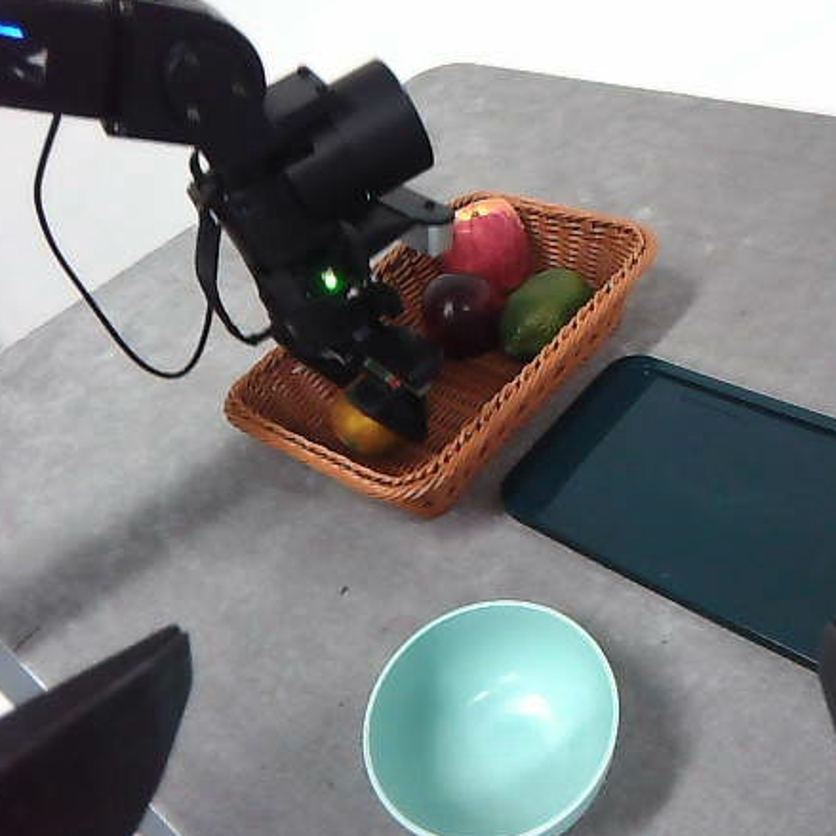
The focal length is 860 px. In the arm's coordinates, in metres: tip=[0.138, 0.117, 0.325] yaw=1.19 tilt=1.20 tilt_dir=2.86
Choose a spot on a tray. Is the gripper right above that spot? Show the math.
Tray: at (756, 505)
Where the gripper would land: below the image
Error right in the image ≈ 0.085 m
Error up in the image ≈ 0.278 m
Image right, in the arm's axes = (cos(yaw), sin(yaw)) = (cos(1.19), sin(1.19)) = (0.372, 0.928)
Image up, in the arm's axes = (-sin(yaw), cos(yaw)) = (-0.928, 0.372)
Move = error right × image right + error up × image up = 0.085 × (0.372, 0.928) + 0.278 × (-0.928, 0.372) = (-0.226, 0.182) m
Goal = tip + move = (0.138, 0.117) + (-0.226, 0.182) = (-0.088, 0.299) m
Length of the move = √((-0.226)² + 0.182²) = 0.290 m
Lined up (within 0.02 m)? 0.290 ≥ 0.02, so no
